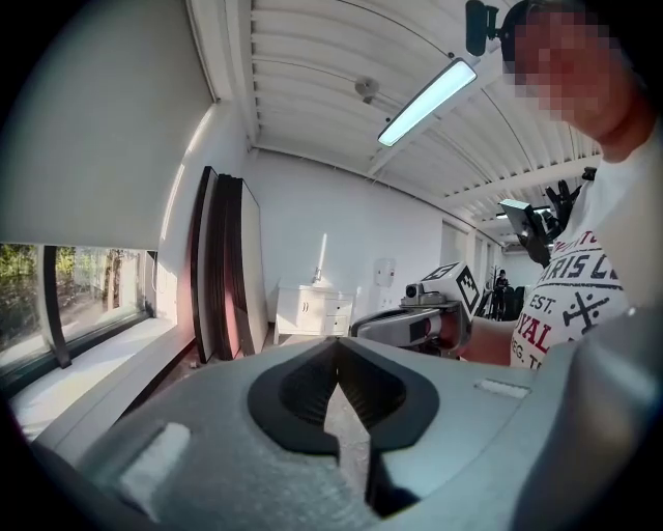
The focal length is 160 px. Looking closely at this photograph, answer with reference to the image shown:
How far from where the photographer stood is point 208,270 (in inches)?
44.61

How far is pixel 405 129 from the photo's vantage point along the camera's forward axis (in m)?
1.11

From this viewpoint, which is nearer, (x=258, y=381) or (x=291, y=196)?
(x=258, y=381)

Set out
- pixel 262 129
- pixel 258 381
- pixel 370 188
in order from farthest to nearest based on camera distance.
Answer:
pixel 370 188 → pixel 262 129 → pixel 258 381

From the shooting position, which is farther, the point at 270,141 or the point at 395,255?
the point at 395,255

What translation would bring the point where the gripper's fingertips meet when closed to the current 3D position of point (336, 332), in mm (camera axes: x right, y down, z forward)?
(46, 832, 1809)

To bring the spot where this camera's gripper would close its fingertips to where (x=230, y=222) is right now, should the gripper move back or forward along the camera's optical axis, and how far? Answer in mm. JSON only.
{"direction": "forward", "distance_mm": 1075}

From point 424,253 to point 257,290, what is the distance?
10.023 feet

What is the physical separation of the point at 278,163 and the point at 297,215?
2.986 ft

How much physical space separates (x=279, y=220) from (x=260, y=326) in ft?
4.71

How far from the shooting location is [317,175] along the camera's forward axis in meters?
2.29

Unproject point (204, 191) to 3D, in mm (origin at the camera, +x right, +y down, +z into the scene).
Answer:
(-1052, -600, 1010)

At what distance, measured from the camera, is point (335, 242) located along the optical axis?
2.37 metres

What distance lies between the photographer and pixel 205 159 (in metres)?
0.98

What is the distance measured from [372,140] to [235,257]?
7.288 ft

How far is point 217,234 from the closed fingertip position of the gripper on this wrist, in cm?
147.2

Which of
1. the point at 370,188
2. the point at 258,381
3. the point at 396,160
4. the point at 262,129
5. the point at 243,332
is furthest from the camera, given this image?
the point at 370,188

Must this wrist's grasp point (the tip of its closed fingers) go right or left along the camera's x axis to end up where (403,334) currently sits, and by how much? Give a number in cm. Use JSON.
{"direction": "right", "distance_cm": 6.2}

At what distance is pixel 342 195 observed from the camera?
2.41 metres

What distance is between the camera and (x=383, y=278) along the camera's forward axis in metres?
2.25

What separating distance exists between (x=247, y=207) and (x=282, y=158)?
1325 mm

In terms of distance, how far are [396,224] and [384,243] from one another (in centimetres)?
45.5

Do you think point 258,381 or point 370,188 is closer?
point 258,381

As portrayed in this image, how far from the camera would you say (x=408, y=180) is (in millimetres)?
2586

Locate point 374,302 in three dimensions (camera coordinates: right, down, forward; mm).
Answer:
(725, 657, 2574)

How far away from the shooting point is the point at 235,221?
1.20 metres

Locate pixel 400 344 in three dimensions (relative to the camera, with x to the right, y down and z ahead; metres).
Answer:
(0.066, 0.078, 0.134)
